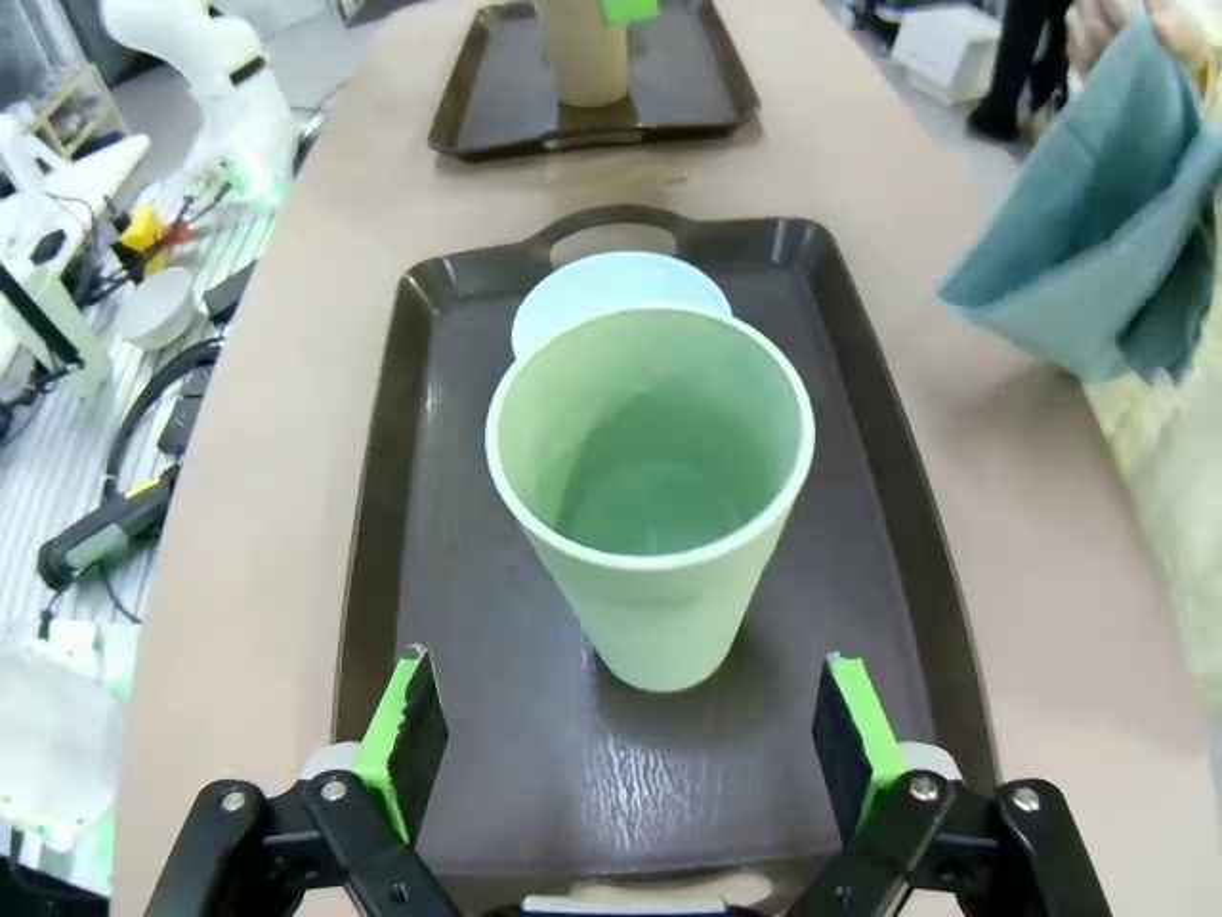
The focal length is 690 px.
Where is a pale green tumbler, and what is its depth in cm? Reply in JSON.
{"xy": [652, 438], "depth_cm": 24.5}
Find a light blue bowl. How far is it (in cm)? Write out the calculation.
Pixel: (600, 285)
Endpoints: (515, 316), (708, 275)
Apparent span = sqrt((708 - 515)^2 + (316 - 275)^2) = 197 px
True span: about 10.3 cm
Distance = focal length * true span / apparent span = 690 * 10.3 / 197 = 36.1 cm
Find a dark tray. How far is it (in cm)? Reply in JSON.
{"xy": [575, 774], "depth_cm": 28.0}
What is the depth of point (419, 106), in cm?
62.0
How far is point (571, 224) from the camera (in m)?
0.427
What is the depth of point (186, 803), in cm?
28.3
